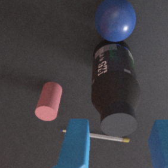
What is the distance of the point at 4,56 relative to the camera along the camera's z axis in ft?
0.819

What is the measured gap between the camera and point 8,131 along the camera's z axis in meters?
0.340

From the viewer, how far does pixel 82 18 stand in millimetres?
214

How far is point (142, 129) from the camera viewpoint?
31.8 centimetres

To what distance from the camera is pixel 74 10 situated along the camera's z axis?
210 mm

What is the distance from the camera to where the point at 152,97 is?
27.2 centimetres

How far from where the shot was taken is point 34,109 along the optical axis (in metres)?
0.303

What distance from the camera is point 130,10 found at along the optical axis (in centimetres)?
17.5
